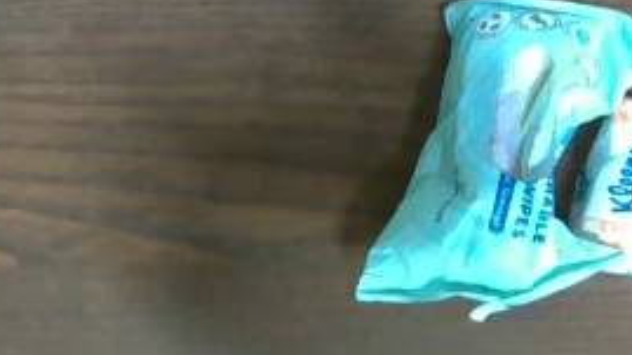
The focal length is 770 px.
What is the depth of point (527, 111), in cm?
23.7
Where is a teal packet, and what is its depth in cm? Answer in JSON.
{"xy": [475, 243], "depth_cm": 22.6}
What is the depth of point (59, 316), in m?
0.275
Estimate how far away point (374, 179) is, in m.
0.277
